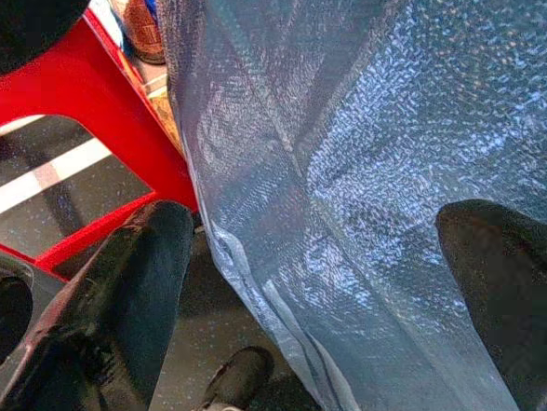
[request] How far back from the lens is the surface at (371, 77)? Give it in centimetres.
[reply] Roughly 12.7cm from the viewpoint.
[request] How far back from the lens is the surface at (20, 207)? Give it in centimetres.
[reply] Roughly 76.9cm from the viewpoint.
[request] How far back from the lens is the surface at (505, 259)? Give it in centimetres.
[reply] Roughly 7.4cm from the viewpoint.
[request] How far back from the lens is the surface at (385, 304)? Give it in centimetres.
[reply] Roughly 18.4cm from the viewpoint.
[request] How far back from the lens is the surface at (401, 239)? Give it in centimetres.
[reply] Roughly 15.4cm from the viewpoint.
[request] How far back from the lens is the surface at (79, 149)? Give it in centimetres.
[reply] Roughly 79.3cm from the viewpoint.
